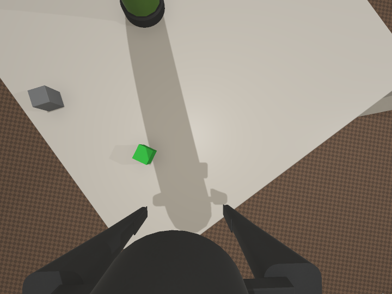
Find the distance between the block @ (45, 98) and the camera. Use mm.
The depth is 277 millimeters.
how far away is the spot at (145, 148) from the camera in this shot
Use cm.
Somewhere near 28.2 centimeters.
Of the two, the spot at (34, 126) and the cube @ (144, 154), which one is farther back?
The spot at (34, 126) is the farther one.
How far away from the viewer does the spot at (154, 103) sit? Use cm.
Roughly 31.5 centimeters from the viewpoint.
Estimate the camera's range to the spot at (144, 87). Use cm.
I'd say 31.5 centimeters.
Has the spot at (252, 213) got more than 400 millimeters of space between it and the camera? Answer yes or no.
yes
